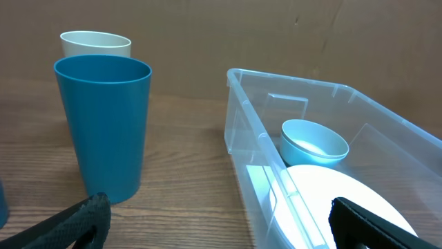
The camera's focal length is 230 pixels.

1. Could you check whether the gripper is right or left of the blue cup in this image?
right
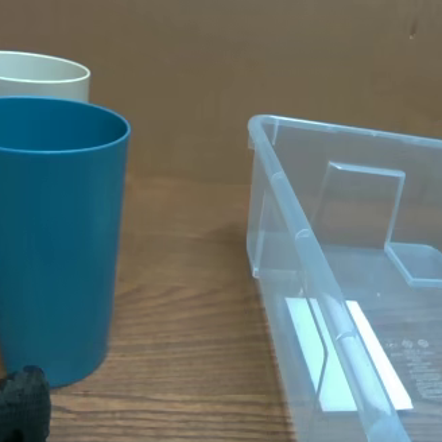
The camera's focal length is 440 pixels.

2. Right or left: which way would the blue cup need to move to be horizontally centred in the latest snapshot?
right
